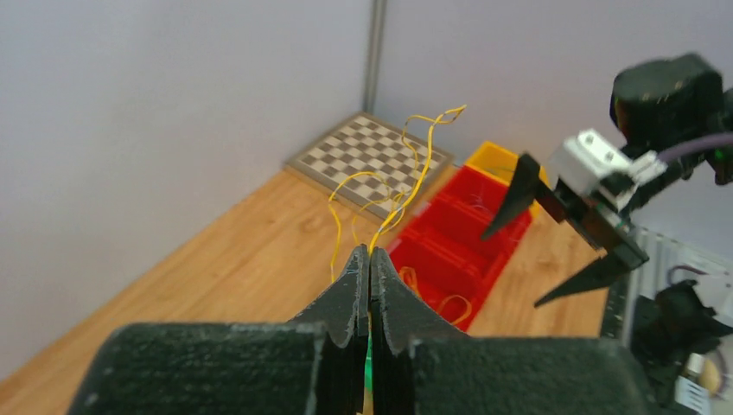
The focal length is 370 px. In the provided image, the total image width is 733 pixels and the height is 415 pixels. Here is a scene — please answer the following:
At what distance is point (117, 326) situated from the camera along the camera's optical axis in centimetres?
56.5

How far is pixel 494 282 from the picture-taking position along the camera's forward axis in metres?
0.66

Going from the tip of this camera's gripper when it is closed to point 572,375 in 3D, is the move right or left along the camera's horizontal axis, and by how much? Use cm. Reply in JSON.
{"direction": "right", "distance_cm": 1.9}

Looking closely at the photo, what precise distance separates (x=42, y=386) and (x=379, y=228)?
0.56 m

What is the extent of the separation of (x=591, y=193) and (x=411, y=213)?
49.3 centimetres

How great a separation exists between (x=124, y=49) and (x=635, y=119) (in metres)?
0.56

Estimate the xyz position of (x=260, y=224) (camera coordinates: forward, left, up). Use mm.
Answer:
(733, 221, -26)

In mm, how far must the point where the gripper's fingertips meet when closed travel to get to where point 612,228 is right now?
262

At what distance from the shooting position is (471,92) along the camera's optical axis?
0.87 m

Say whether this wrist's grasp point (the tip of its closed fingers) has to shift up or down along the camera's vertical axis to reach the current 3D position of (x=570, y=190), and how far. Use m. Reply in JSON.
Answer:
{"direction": "up", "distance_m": 0.038}

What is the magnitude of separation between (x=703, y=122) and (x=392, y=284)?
35.9cm

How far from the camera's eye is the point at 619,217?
12.36 inches

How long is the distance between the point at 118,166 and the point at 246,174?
0.26 meters

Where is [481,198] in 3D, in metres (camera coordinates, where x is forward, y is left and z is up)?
(0.799, -0.232, 0.027)

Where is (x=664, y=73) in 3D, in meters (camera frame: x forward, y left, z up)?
(0.305, -0.240, 0.114)

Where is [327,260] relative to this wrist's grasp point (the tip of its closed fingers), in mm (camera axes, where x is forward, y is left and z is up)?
(542, 84, -74)

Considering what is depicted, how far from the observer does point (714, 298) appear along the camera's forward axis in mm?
511

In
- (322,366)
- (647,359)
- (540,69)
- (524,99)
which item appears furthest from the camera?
(524,99)

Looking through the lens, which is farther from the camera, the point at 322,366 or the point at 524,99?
the point at 524,99

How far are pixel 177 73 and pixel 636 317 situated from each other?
85.7 centimetres

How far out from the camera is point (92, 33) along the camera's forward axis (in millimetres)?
416

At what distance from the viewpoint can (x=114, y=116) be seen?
477 mm

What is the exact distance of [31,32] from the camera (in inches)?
14.68

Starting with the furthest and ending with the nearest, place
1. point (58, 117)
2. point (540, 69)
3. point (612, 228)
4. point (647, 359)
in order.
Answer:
1. point (540, 69)
2. point (647, 359)
3. point (58, 117)
4. point (612, 228)

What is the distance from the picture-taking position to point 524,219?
0.75 metres

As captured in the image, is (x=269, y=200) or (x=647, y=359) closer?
(x=647, y=359)
